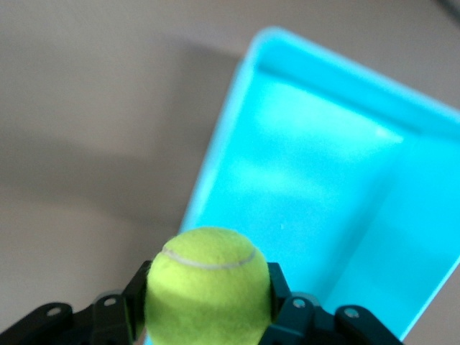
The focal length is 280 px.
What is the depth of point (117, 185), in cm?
28.1
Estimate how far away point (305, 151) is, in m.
0.300
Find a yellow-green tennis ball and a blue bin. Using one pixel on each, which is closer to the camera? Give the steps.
Yellow-green tennis ball: pixel (208, 295), depth ≈ 11.8 cm
Blue bin: pixel (331, 165), depth ≈ 31.0 cm
Comparison: 11.8 < 31.0
Closer: yellow-green tennis ball
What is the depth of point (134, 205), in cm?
29.1
